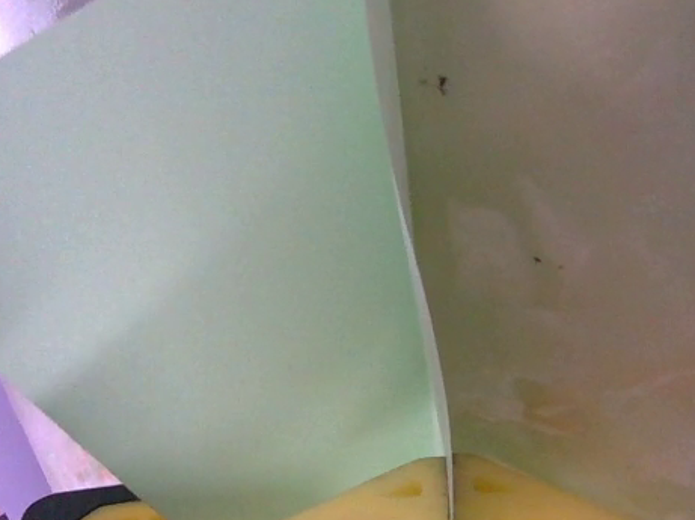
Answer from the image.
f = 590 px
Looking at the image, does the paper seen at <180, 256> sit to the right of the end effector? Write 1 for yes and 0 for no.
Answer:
0
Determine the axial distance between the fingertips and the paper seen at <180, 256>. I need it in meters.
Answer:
0.016 m.
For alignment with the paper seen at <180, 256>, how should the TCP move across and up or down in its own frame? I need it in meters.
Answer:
Left 0.043 m and up 0.032 m.
